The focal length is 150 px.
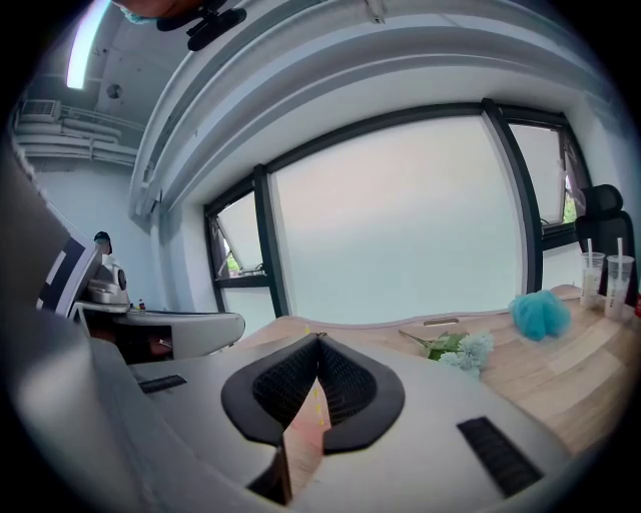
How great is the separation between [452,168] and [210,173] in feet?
5.157

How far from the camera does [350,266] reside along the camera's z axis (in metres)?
0.892

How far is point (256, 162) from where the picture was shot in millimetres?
958

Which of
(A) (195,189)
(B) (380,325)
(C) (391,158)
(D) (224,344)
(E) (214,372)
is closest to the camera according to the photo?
(E) (214,372)

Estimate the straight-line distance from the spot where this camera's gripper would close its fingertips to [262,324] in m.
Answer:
1.303

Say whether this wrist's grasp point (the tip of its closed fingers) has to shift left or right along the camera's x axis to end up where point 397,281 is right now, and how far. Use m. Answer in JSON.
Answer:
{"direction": "right", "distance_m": 0.429}

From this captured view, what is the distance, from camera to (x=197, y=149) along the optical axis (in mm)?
833

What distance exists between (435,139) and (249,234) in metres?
1.538

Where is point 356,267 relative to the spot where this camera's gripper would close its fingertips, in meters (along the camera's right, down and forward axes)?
(0.210, 0.006, 0.770)

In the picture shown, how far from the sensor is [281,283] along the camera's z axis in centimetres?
105.6

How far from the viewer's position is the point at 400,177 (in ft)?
2.378

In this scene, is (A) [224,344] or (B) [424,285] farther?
(B) [424,285]

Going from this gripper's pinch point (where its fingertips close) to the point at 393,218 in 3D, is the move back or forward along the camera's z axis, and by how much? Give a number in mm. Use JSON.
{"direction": "forward", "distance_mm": 660}

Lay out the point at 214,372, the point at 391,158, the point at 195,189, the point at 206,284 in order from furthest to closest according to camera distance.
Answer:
the point at 206,284, the point at 195,189, the point at 391,158, the point at 214,372

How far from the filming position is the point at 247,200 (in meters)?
1.221

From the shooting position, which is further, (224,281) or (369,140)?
(224,281)

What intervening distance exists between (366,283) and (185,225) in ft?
5.549

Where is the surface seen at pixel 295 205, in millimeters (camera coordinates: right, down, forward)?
(-177, -354, 1005)

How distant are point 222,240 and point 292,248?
1.005 meters

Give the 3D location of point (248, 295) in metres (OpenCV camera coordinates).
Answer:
(-0.634, 0.331, 1.224)

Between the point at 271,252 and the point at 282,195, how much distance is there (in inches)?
16.73

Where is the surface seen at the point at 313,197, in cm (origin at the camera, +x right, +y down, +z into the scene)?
(-4.9, -38.6, 94.5)

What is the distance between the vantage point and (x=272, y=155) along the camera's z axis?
0.930m

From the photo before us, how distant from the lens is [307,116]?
25.12 inches

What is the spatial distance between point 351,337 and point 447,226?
0.731 meters

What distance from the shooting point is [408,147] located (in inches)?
26.82

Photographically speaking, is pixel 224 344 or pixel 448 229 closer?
pixel 224 344
